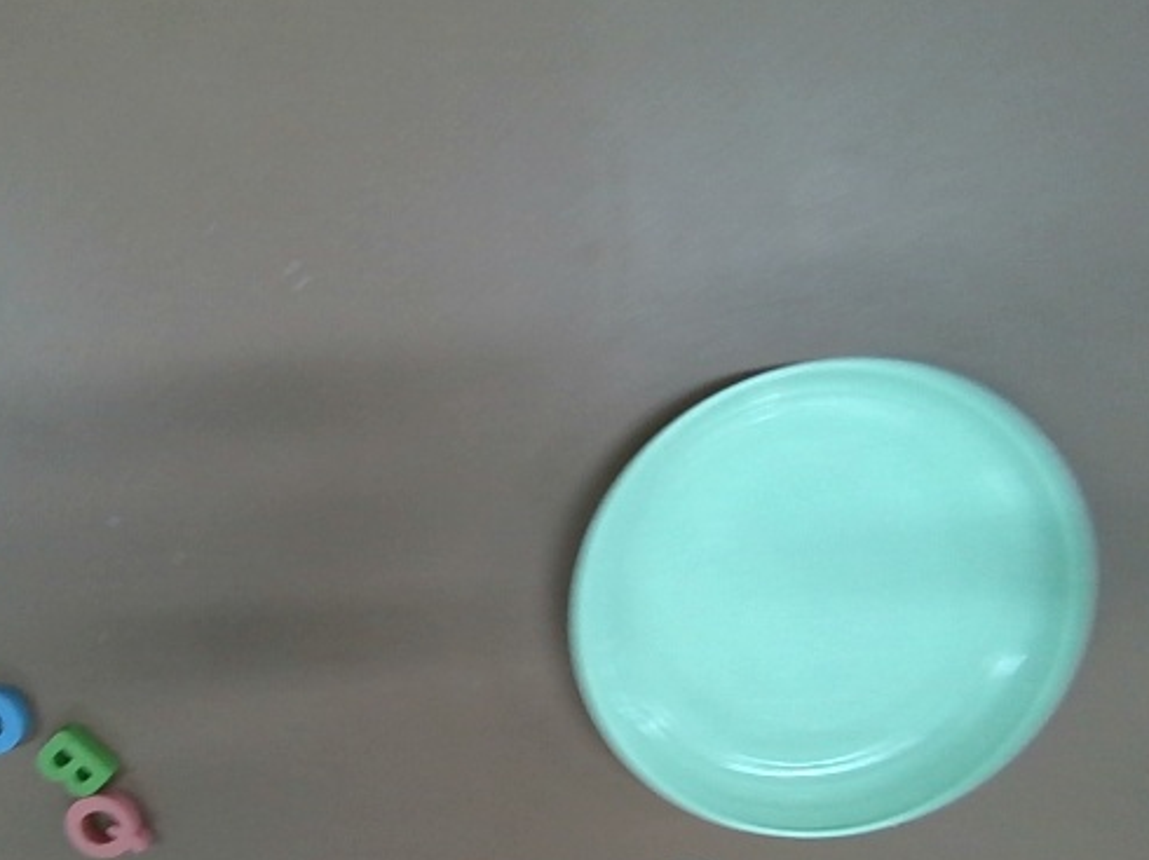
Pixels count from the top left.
Question: Guess how far the green plate is from the lens. (Unit: centimeters) No need to be exact. Number only.
Answer: 37

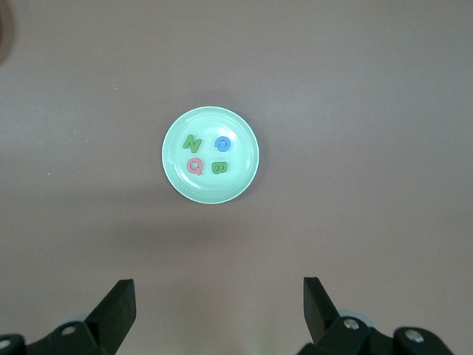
Question: Guess how far the pale green plate is from the lens. (Unit: centimeters) No need to be exact. Number only.
Answer: 60

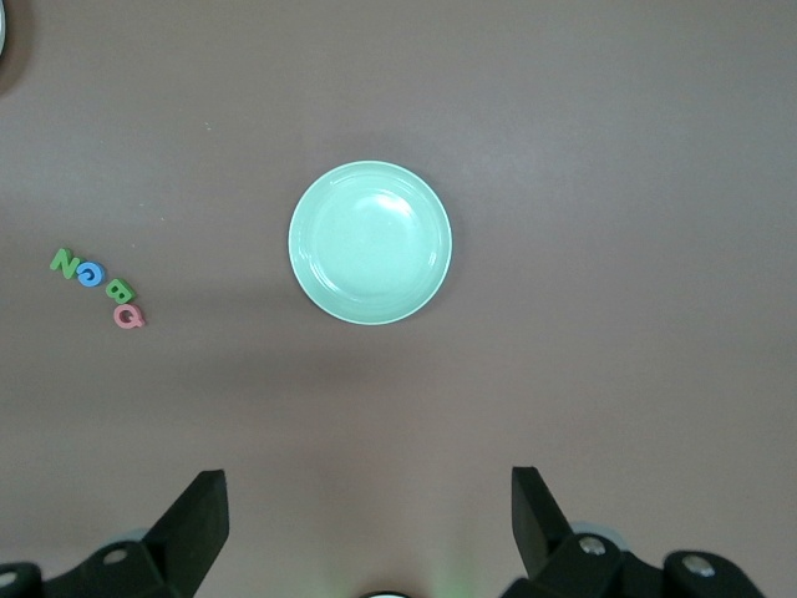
Question: Guess how far the green plate located at (369, 236) is from the lens. (Unit: centimeters) No need to be exact. Number only.
Answer: 60

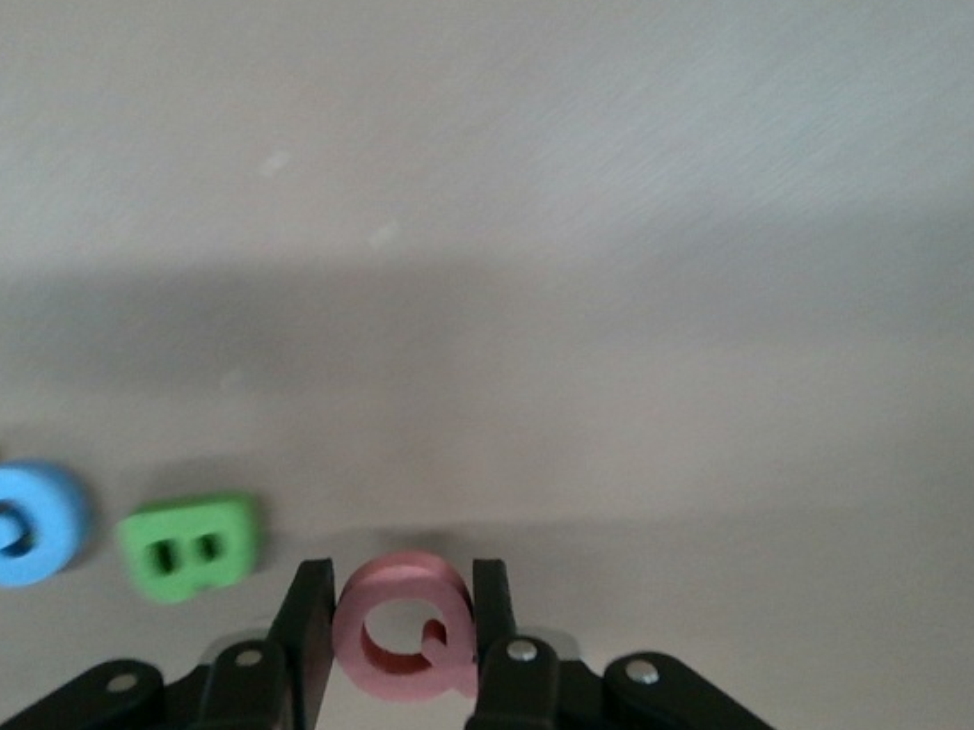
Question: Guess how far the green letter located at (183, 546) is from the lens. (Unit: centimeters) No need to be exact. Number only.
Answer: 17

